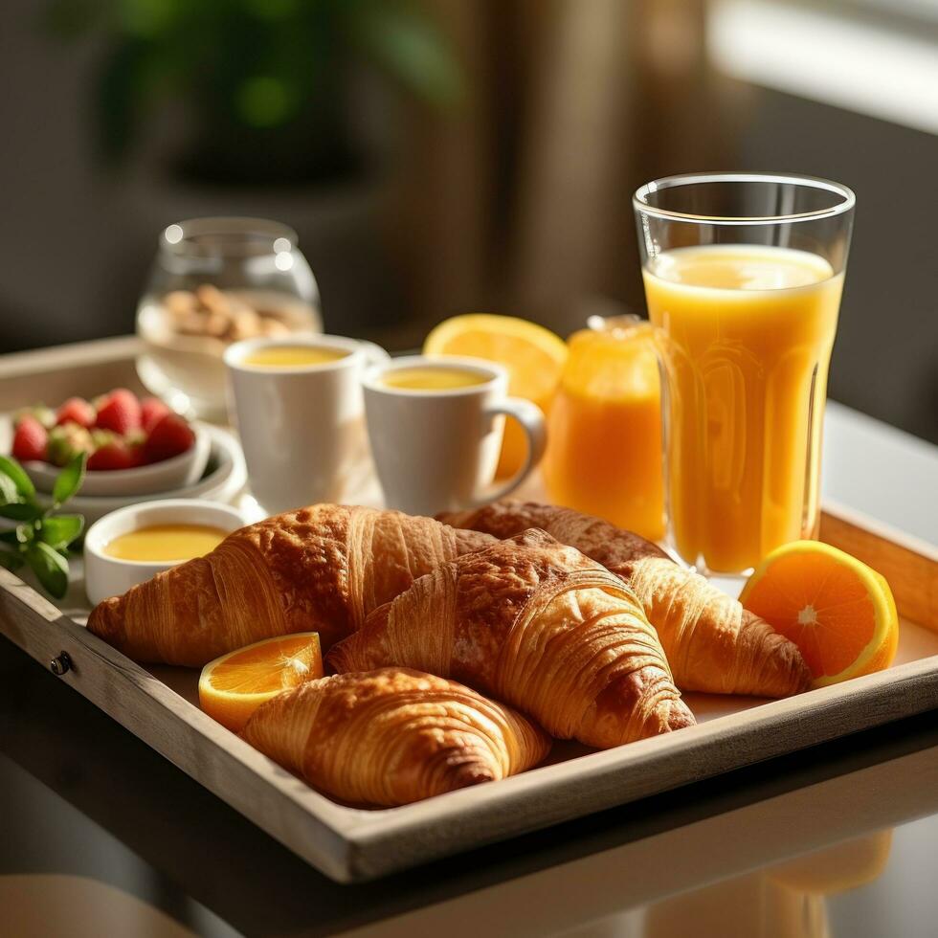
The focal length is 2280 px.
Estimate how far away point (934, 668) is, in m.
0.80
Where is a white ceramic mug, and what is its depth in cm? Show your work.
Position in the image: (445, 435)
Endpoints: (368, 435), (545, 437)
Size in the image = √((545 − 368)² + (437 − 435)²) = 177 px
True size ≈ 7.4 cm
Distance = focal length × true size / size in the image = 2280 × 7.4 / 177 = 95.3 cm
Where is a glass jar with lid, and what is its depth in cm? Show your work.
Position in the image: (217, 304)
Endpoints: (150, 390), (282, 226)
Size in the image = √((282 − 150)² + (390 − 226)²) = 211 px
True size ≈ 10.7 cm
Distance = focal length × true size / size in the image = 2280 × 10.7 / 211 = 115.6 cm
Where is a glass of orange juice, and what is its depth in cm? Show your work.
Position in the image: (743, 351)
Endpoints: (737, 572), (746, 173)
Size in the image = √((746 − 737)² + (572 − 173)²) = 399 px
True size ≈ 15.8 cm
Distance = focal length × true size / size in the image = 2280 × 15.8 / 399 = 90.3 cm
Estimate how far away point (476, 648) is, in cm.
77.9
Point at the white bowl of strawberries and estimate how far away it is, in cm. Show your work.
Position in the image: (112, 445)
Endpoints: (14, 437), (208, 451)
Size in the image = √((208 − 14)² + (451 − 437)²) = 195 px
True size ≈ 8.4 cm
Distance = focal length × true size / size in the image = 2280 × 8.4 / 195 = 98.2 cm
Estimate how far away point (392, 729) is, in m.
0.74
